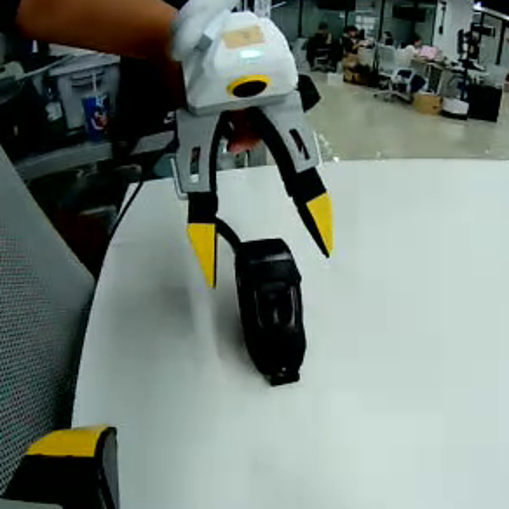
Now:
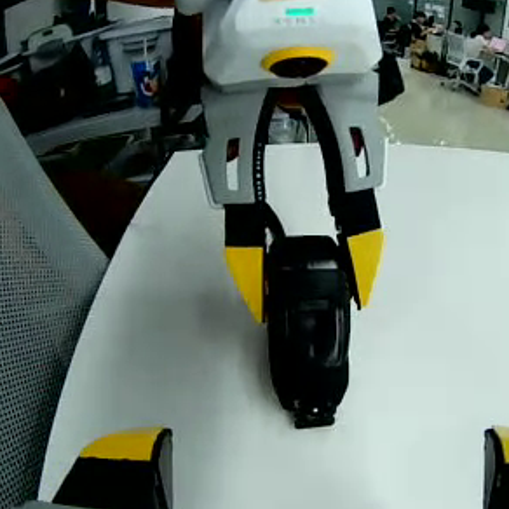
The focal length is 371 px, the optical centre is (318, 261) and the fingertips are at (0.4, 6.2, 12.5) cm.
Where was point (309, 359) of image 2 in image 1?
[275, 324]
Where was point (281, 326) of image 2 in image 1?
[251, 306]
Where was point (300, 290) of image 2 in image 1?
[261, 275]
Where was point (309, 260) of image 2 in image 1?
[265, 255]
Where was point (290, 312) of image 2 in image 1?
[257, 294]
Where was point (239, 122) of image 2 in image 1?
[201, 135]
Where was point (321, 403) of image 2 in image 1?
[287, 363]
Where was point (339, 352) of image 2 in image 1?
[295, 320]
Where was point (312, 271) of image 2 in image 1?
[269, 262]
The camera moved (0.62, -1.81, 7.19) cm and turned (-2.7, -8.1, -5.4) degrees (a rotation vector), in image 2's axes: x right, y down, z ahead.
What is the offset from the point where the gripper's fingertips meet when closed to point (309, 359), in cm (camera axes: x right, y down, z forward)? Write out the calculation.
Same point in image 1: (275, 324)
Lens distortion: small
Without the rotation = (275, 324) rotated by (2.7, 8.1, 5.4) degrees = (323, 304)
Parallax in y = 304 - 359 = -55 px
Pixels from centre = 304 - 261 = 43 px
Depth = (focal length * move down - pixels from centre * move ahead) / parallax = (371 * (-1.81) - 43 * 7.19) / (-55) = (-671.51 - 309.17) / (-55) = -980.68 / (-55) = 17.8 cm
Right of the camera ≈ -0.4 cm
Down from the camera ≈ 4.9 cm
From the fingertips = (right, down, depth) - fingertips = (-0.4, 4.9, 17.8) - (0.4, 6.2, 12.5) = (-0.8, -1.3, 5.3) cm
Would the fingertips close on that exact spot? no
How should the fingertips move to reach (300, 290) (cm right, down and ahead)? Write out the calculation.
Same point in image 1: (261, 275)
Lens distortion: small
Without the rotation = (261, 275) rotated by (2.7, 8.1, 5.4) degrees = (314, 255)
Parallax in y = 255 - 290 = -35 px
Pixels from centre = 255 - 261 = -6 px
Depth = (focal length * move down - pixels from centre * move ahead) / parallax = (371 * (-1.81) - (-6) * 7.19) / (-35) = (-671.51 - (-43.14)) / (-35) = -628.37 / (-35) = 18.0 cm
Right of the camera = (x - centre x) * depth / focal length = (300 - 318) * 18.0 / 371 = -0.9 cm
Down from the camera = (y - centre y) * depth / focal length = (290 - 261) * 18.0 / 371 = 1.4 cm
From the fingertips = (right, down, depth) - fingertips = (-0.9, 1.4, 18.0) - (0.4, 6.2, 12.5) = (-1.3, -4.8, 5.5) cm
Would the fingertips close on that exact spot? no
